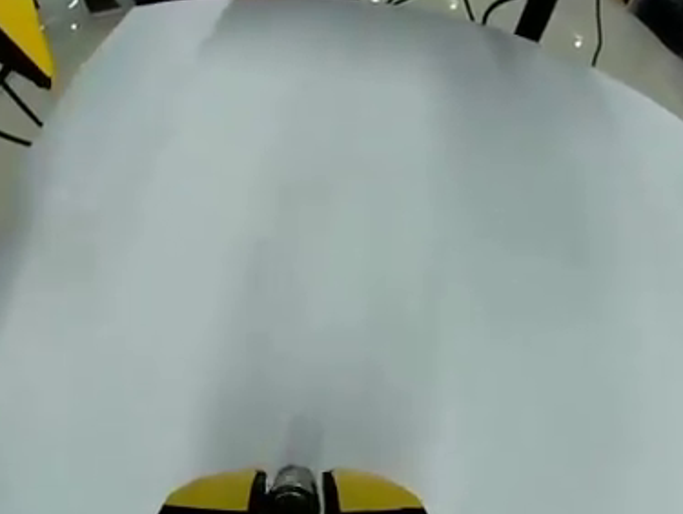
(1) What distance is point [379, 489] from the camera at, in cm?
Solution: roughly 8.7 centimetres
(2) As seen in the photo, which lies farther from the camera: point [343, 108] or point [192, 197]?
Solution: point [343, 108]
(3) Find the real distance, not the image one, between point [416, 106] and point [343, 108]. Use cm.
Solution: roughly 4.7 centimetres
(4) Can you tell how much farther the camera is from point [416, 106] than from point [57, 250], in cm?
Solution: roughly 6.2 centimetres
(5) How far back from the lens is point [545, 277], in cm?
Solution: roughly 18.5 centimetres
